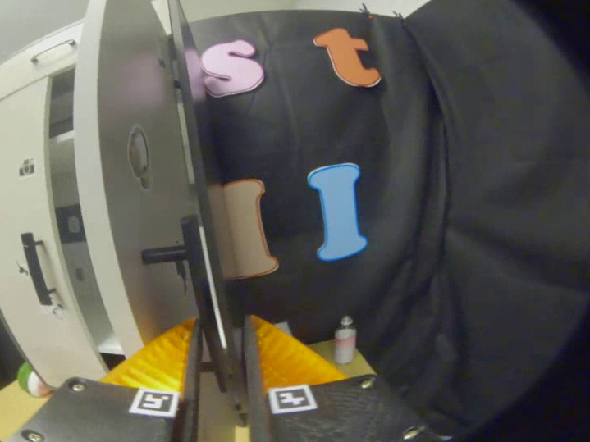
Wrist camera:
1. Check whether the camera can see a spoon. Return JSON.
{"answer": false}
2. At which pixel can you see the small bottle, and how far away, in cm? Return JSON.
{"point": [344, 339], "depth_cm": 68.5}
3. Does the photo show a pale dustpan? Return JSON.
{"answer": false}
